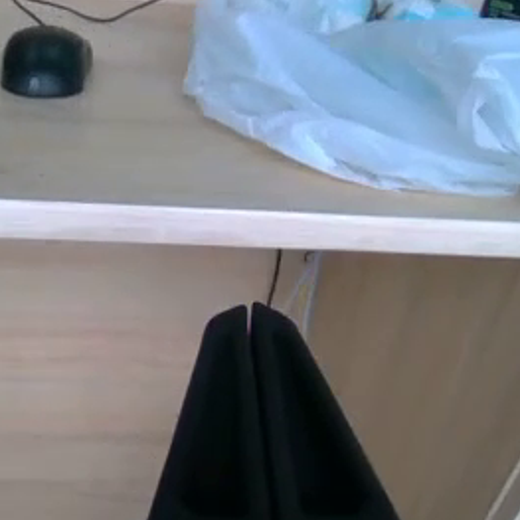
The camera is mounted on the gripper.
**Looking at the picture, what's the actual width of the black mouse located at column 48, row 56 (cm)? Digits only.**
5.3

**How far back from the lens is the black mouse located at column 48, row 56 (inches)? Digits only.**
15.5

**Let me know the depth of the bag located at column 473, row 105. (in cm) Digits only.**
30.2

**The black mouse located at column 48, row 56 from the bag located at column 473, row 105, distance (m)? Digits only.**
0.249

